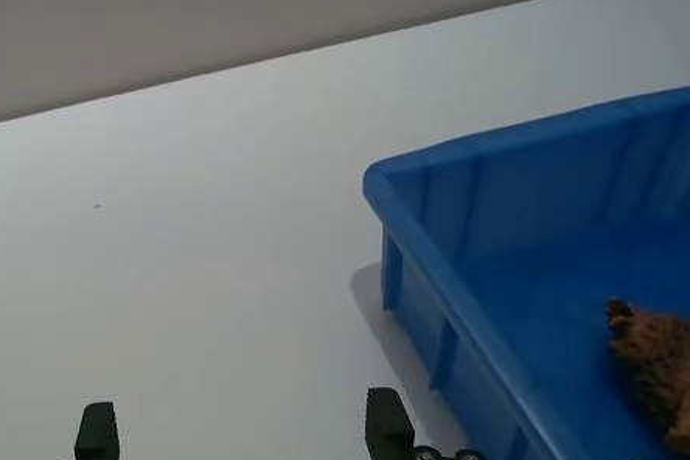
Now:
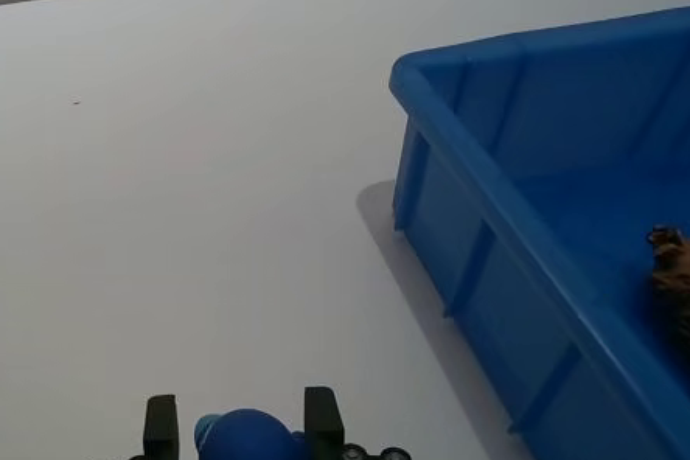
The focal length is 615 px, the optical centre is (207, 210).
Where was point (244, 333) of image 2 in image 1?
[253, 414]
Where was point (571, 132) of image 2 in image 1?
[534, 214]
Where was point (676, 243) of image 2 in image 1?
[626, 314]
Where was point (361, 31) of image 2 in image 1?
[350, 118]
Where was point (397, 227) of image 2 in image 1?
[385, 307]
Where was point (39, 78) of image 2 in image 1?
[63, 183]
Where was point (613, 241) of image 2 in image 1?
[582, 310]
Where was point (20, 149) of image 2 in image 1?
[49, 252]
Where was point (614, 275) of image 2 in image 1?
[583, 343]
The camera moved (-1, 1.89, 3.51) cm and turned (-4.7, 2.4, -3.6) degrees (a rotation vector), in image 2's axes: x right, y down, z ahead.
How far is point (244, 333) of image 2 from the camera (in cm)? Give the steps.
In image 1: (253, 414)
Lens distortion: small
Corrected for the turn = (253, 414) rotated by (4.7, -2.4, 3.6) degrees = (215, 361)
Parallax in x = 215 - 244 = -29 px
Pixels from centre = 215 - 207 = 8 px
Depth = (focal length · move right - pixels from centre · move ahead) / parallax = (615 · (-1) - 8 · 3.51) / (-29) = (-615 - 28.08) / (-29) = -643.08 / (-29) = 22.2 cm
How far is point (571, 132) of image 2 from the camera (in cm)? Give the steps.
In image 1: (534, 214)
Lens distortion: small
Corrected for the turn = (534, 214) rotated by (4.7, -2.4, 3.6) degrees = (503, 183)
Parallax in x = 503 - 571 = -68 px
Pixels from centre = 503 - 207 = 296 px
Depth = (focal length · move right - pixels from centre · move ahead) / parallax = (615 · (-1) - 296 · 3.51) / (-68) = (-615 - 1038.96) / (-68) = -1653.96 / (-68) = 24.3 cm
